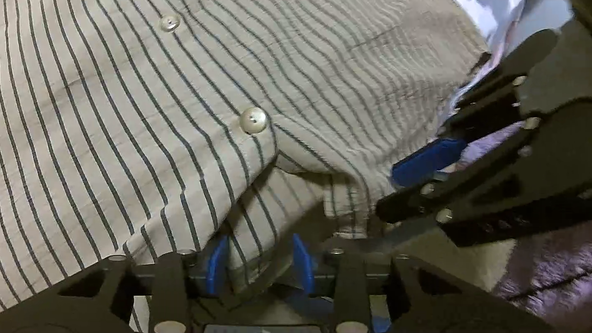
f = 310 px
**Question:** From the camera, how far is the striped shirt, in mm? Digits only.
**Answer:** 209

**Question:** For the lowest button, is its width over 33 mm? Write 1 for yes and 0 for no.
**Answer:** 0

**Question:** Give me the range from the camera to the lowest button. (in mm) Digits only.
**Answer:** 198

